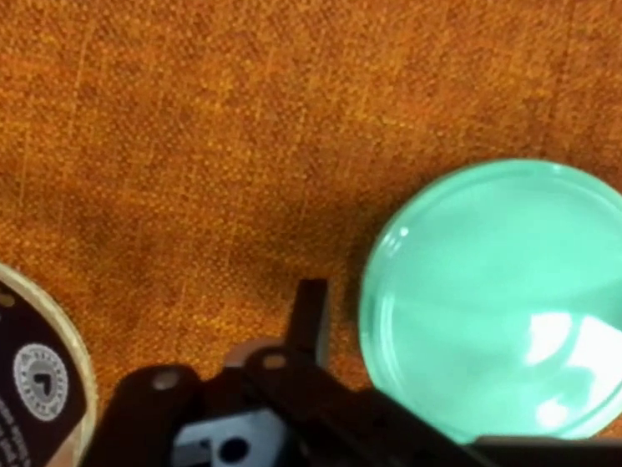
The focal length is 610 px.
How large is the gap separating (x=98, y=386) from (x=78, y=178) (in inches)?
2.38

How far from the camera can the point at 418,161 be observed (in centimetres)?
16.6

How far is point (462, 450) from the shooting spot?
84 millimetres

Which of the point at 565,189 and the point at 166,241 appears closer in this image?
the point at 565,189

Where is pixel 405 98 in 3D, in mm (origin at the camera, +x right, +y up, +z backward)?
(26, 37, -163)

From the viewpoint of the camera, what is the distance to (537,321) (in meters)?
0.157

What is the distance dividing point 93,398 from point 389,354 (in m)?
0.082

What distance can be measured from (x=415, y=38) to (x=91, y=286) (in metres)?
0.112

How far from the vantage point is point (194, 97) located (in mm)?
166

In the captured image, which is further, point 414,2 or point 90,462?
point 414,2

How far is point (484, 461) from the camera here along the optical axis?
80 millimetres

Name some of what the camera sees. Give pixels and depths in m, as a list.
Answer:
- green lid (513, 259): 0.155 m

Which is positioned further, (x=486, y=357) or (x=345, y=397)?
(x=486, y=357)

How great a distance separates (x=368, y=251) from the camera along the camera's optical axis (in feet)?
0.564

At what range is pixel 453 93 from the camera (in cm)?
16.2

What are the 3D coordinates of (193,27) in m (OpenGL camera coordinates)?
(-0.030, 0.053, -0.163)

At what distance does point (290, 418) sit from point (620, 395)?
10.7 centimetres

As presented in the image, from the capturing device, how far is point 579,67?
0.523 ft
